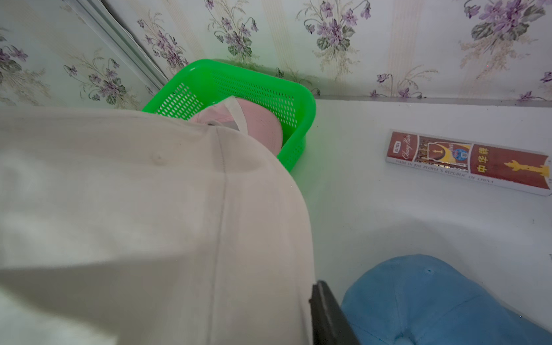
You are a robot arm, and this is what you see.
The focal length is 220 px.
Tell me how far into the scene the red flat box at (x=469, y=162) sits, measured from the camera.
roughly 307 mm

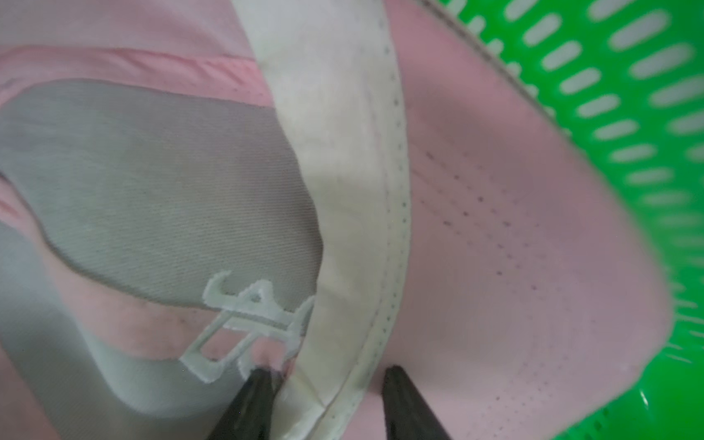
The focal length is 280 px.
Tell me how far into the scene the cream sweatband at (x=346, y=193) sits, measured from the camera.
roughly 84 mm

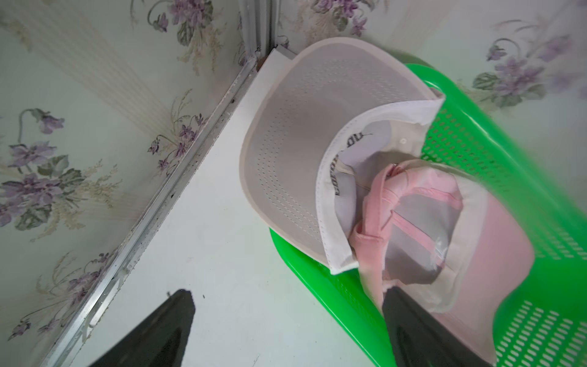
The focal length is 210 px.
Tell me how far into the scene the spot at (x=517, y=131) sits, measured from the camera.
roughly 282 mm

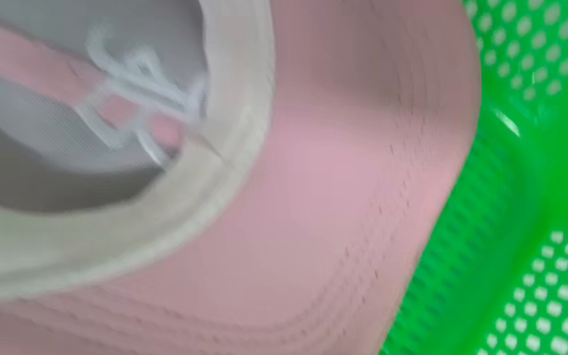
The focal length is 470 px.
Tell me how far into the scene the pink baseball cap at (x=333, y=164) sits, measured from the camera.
roughly 178 mm

